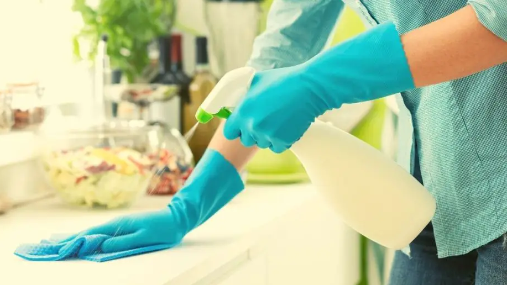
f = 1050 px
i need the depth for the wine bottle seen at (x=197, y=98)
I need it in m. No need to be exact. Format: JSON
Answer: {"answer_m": 2.2}
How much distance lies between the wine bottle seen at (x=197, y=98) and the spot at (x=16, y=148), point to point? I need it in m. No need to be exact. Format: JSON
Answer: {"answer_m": 0.4}
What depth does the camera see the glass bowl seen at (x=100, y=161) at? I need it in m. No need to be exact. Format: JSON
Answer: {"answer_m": 1.8}
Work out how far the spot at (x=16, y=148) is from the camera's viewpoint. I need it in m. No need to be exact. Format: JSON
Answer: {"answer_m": 1.9}
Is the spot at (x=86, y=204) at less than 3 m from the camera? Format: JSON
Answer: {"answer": true}
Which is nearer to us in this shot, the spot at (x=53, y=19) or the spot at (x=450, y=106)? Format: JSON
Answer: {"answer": "spot at (x=450, y=106)"}
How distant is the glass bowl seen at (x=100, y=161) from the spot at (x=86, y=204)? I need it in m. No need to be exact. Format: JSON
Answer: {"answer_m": 0.1}
